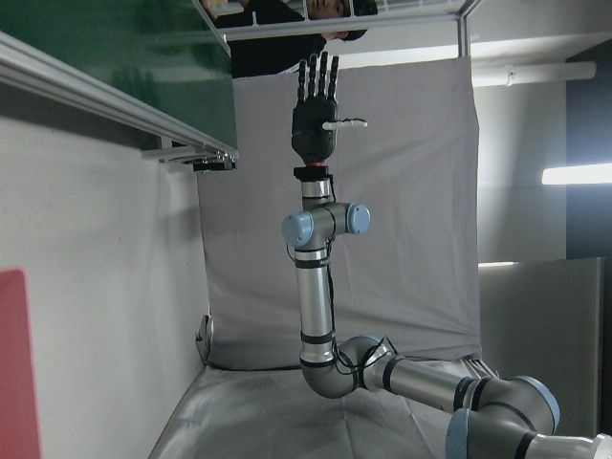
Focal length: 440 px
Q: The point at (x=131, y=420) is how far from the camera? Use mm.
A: Looks like 921 millimeters.
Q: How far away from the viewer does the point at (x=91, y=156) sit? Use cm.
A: Around 83.6 centimeters.
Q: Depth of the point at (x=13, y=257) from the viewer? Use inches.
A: Close to 24.0 inches.
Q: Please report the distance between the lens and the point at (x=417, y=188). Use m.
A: That's 1.514 meters.
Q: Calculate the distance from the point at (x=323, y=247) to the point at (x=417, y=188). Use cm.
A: Around 60.4 centimeters.
